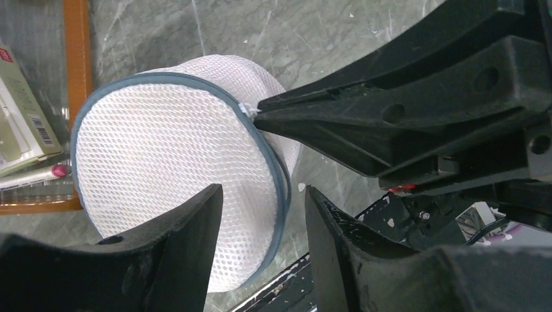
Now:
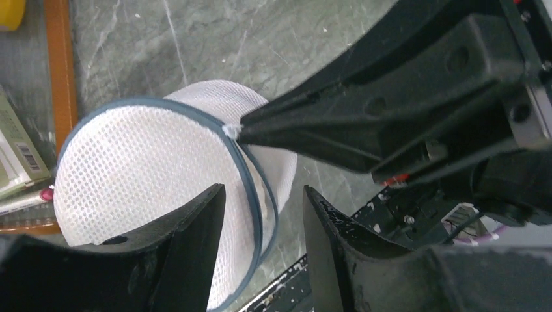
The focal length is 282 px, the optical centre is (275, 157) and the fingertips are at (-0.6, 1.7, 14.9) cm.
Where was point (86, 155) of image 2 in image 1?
[101, 133]
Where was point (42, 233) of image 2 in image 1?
[51, 210]
